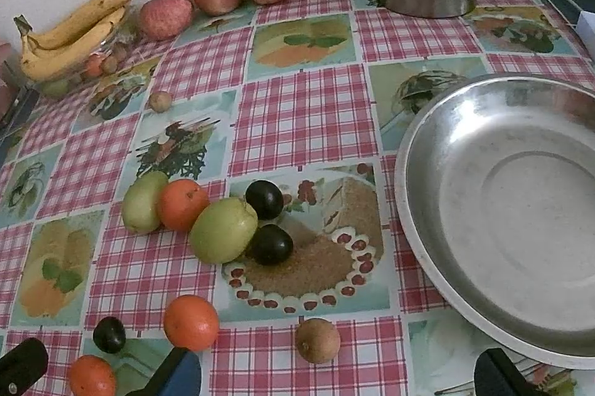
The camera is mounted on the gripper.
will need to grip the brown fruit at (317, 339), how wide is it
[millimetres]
That'd be about 25 millimetres.
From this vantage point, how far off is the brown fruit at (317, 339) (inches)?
Estimated at 8.1 inches.
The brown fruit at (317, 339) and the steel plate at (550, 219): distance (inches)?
~7.2 inches
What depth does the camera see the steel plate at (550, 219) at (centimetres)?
Depth: 24.1 centimetres.
